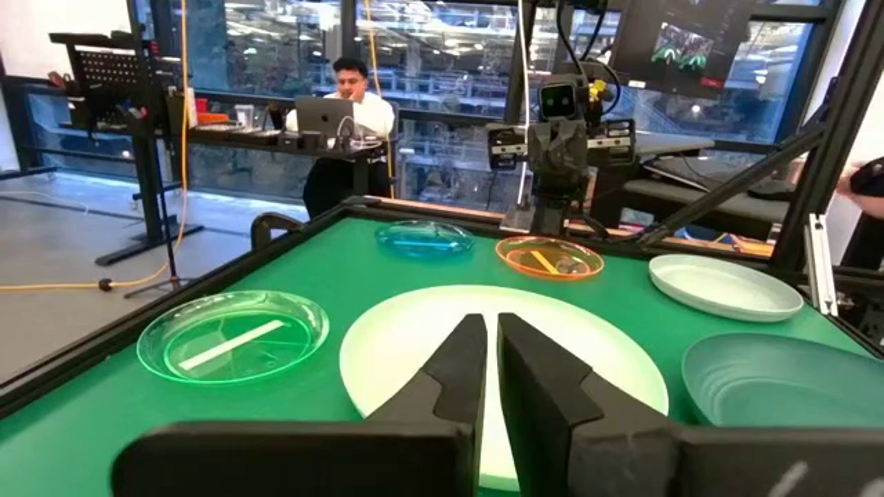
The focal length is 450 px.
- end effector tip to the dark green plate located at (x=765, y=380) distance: 44.3 cm
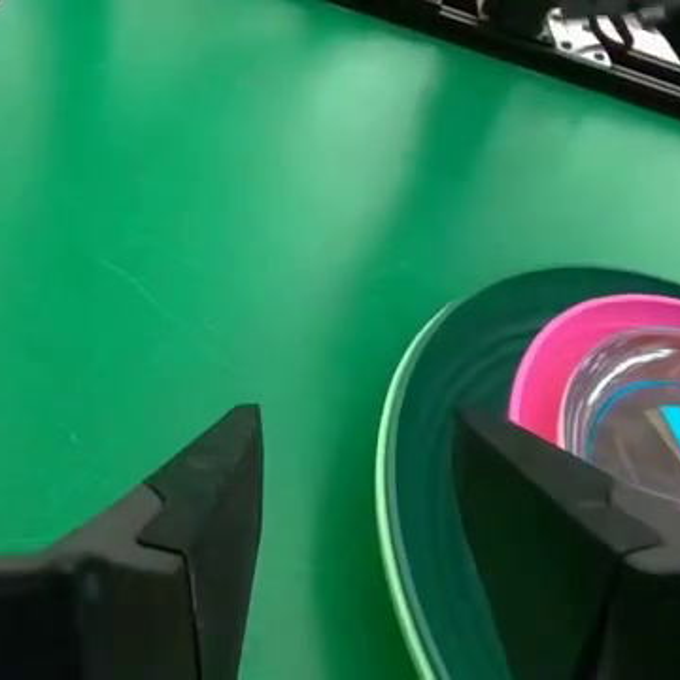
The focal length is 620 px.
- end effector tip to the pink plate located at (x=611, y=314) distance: 18.4 cm
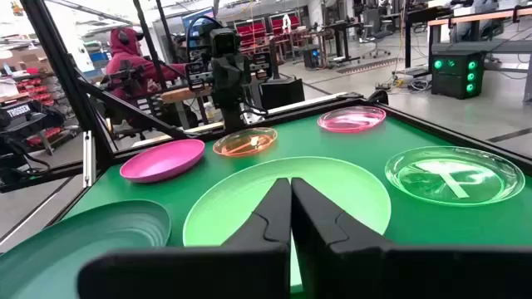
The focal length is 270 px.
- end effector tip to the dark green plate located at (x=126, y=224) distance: 40.7 cm
